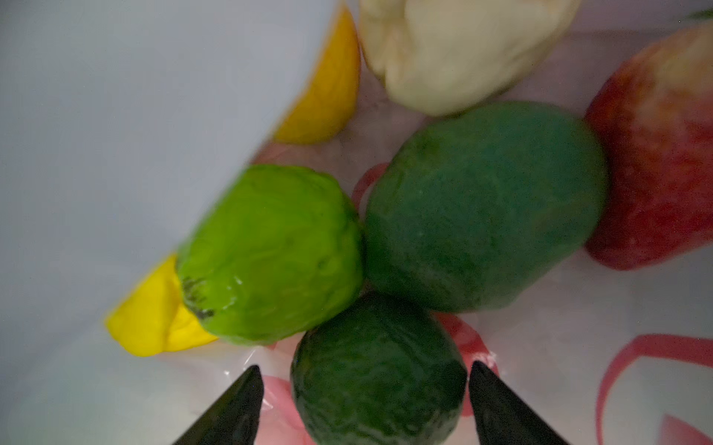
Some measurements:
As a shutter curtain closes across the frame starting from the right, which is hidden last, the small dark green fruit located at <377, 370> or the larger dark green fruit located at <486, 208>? the small dark green fruit
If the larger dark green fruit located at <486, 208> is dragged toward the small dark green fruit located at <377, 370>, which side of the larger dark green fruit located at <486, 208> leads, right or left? left
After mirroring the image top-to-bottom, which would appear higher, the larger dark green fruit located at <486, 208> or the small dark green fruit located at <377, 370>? the small dark green fruit
